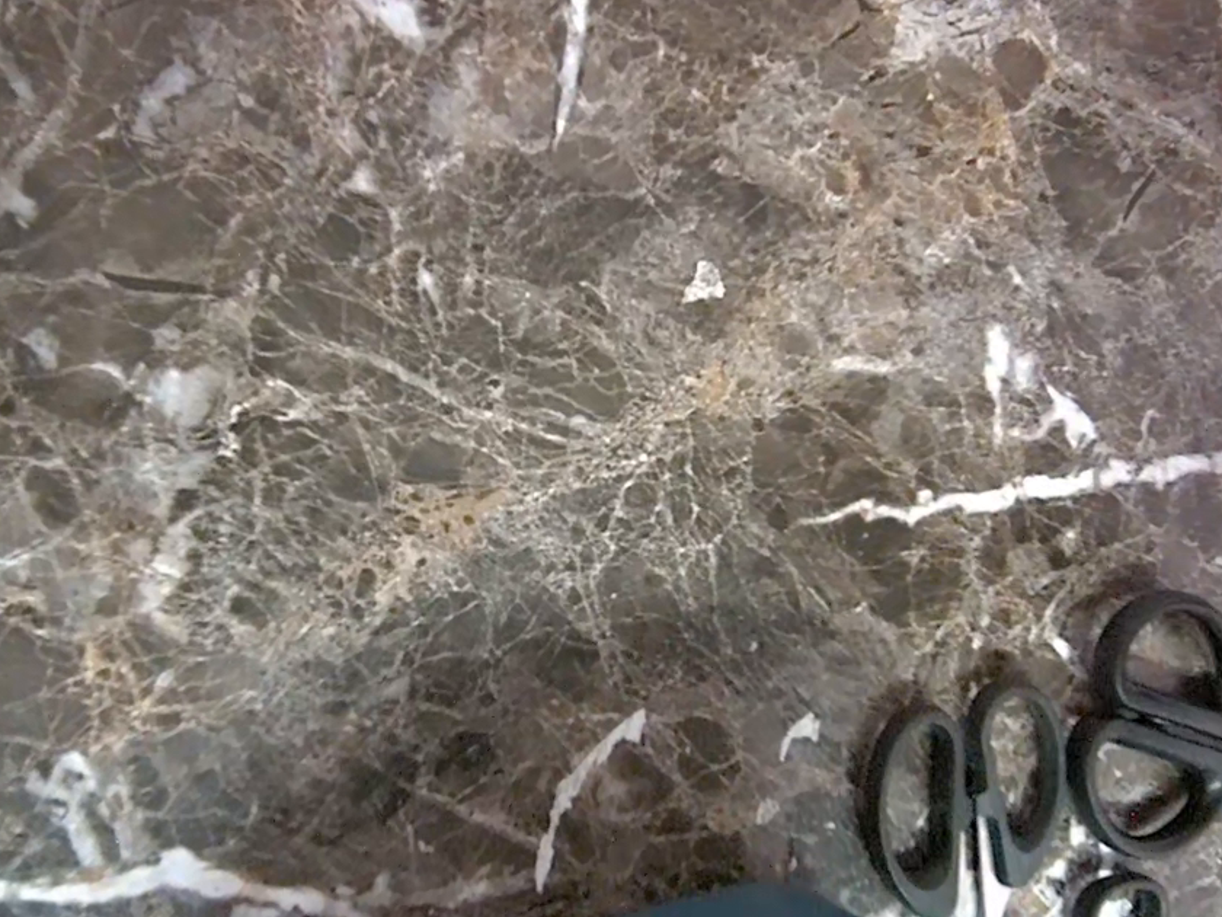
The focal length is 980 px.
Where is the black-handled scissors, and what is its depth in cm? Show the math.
Pixel: (987, 823)
Edges: (911, 909), (1011, 675)
Size in the image = √((1011 - 911)² + (909 - 675)²) = 254 px
Physical size ≈ 6.0 cm
Depth = focal length · physical size / size in the image = 980 · 6.0 / 254 = 23.1 cm
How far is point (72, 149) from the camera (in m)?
0.173
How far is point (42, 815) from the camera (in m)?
0.177
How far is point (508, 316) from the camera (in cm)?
20.3
